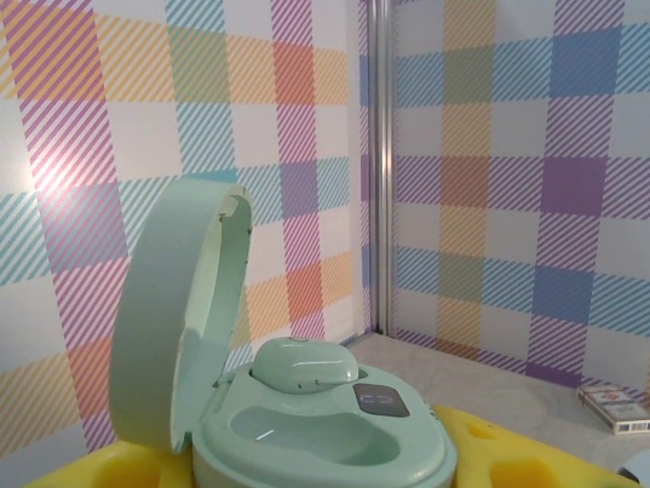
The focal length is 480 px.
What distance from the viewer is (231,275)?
10.1 cm

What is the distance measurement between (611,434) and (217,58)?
2.315 ft

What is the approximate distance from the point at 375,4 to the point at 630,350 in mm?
711

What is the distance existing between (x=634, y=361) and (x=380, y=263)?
457 mm

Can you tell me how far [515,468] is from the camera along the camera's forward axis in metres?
0.067

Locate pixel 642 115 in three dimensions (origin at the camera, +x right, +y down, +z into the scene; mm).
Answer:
(440, -178, 664)

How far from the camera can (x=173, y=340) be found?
2.11 inches

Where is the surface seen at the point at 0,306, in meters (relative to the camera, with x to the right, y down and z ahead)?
(-0.322, 0.062, 0.462)

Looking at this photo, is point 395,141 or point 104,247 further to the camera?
point 395,141

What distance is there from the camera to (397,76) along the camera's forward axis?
887mm

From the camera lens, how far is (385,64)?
87.4cm

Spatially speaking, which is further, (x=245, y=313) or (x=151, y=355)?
(x=245, y=313)

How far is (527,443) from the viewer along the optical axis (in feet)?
0.234

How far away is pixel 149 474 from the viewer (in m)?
0.067

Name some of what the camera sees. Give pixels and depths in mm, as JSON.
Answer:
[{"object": "lid", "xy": [176, 321], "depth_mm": 53}, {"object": "mint charging case", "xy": [304, 455], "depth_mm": 59}]

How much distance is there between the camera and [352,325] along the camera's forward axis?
37.42 inches

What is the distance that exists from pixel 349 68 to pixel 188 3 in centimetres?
33.3

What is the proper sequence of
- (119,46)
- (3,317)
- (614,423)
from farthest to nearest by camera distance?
(614,423) > (119,46) > (3,317)
